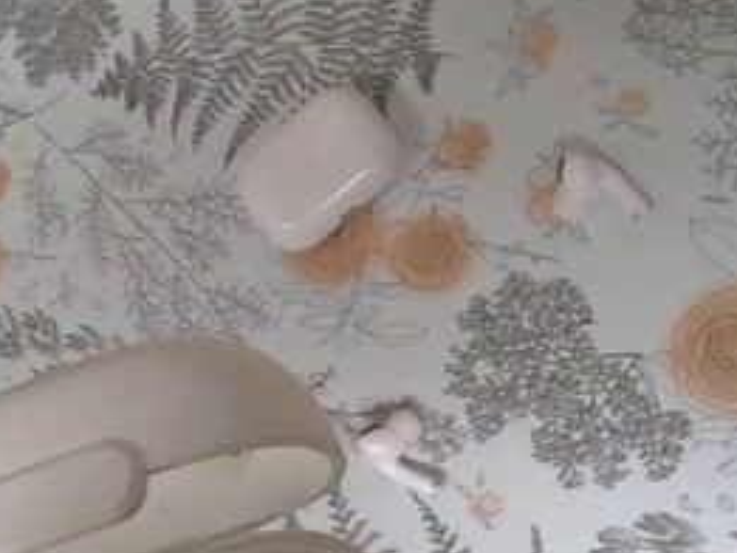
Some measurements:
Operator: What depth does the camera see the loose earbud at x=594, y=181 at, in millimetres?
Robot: 373 millimetres
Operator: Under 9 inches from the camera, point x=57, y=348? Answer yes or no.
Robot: No
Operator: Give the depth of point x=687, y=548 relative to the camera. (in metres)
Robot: 0.347 metres
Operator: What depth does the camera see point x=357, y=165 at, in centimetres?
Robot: 40.0 centimetres
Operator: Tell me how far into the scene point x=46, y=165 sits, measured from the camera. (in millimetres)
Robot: 481 millimetres
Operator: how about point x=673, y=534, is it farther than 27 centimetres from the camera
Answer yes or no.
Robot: Yes
